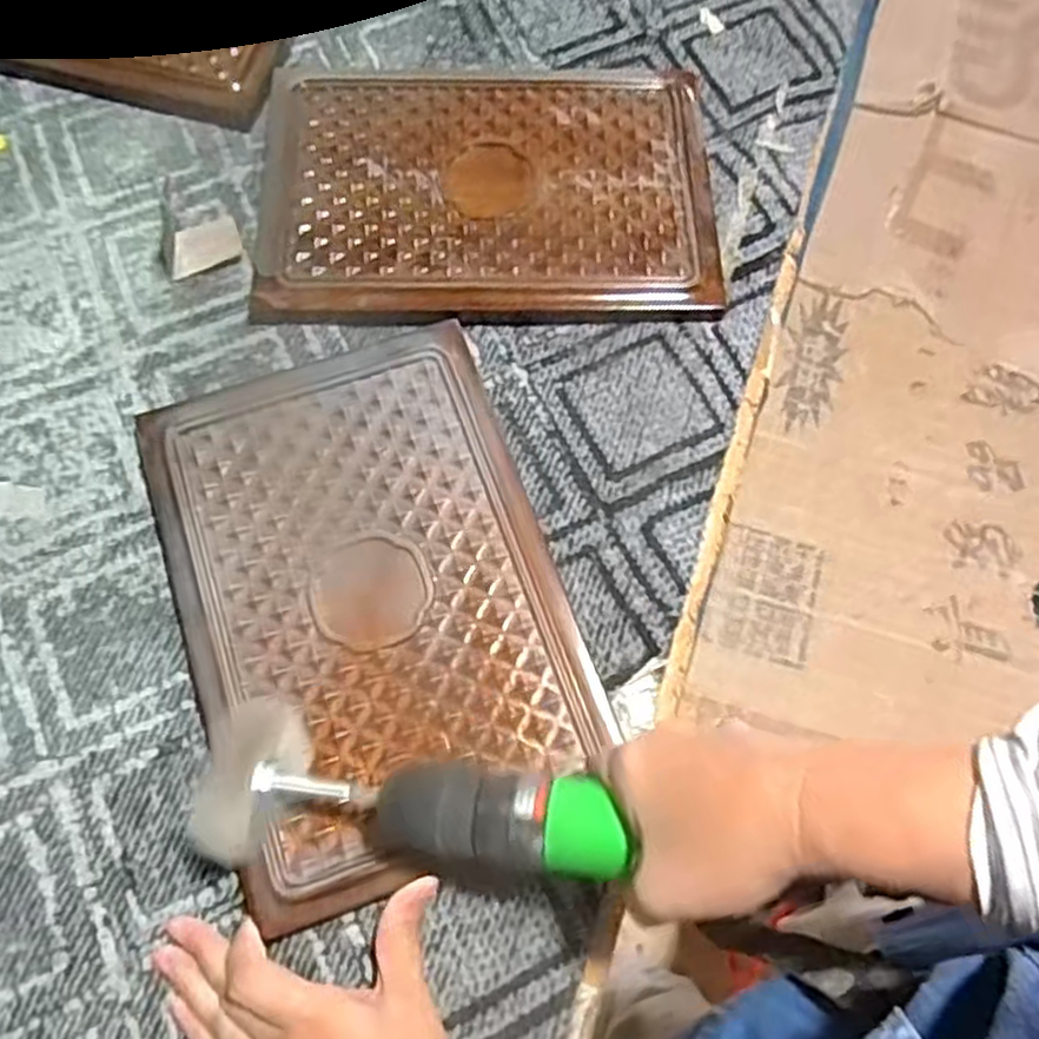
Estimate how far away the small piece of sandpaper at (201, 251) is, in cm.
57.6
